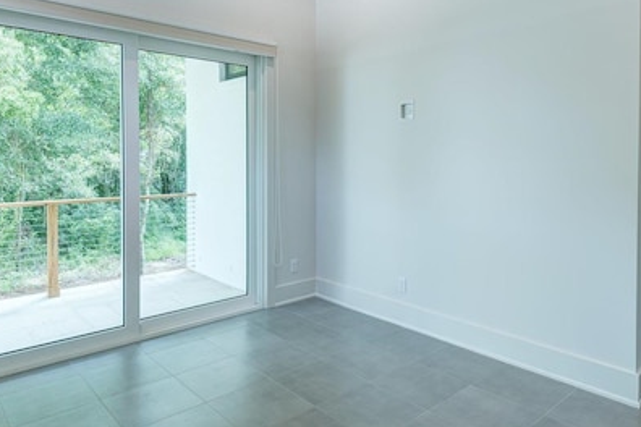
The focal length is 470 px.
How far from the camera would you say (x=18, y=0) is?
266 centimetres

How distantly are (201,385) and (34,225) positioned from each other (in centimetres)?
151

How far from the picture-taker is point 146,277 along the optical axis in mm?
3630

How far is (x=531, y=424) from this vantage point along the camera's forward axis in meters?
2.47

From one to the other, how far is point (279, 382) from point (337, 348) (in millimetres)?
614

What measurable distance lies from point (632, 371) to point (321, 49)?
10.9ft

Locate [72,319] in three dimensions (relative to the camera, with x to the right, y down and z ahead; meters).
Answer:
(-1.72, 0.72, 3.29)

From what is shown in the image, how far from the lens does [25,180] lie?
297cm

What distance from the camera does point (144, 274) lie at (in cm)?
361

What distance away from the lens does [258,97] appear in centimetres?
402

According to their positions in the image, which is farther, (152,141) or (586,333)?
(152,141)

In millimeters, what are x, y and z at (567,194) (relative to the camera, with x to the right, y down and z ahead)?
(1452, -119, 2780)

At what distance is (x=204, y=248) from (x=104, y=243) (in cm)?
88

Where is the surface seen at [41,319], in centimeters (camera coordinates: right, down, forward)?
(-188, 70, 320)

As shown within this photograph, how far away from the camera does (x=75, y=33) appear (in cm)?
299

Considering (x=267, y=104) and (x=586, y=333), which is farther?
(x=267, y=104)

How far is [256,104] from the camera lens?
403cm

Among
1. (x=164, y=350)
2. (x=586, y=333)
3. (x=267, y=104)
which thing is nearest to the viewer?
(x=586, y=333)

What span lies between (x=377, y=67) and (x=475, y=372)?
2.36 meters

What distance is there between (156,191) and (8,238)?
3.26ft

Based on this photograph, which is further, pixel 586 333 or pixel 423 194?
pixel 423 194

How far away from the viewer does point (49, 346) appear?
10.2ft

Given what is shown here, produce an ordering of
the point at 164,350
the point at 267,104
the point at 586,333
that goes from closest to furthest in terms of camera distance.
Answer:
the point at 586,333 < the point at 164,350 < the point at 267,104
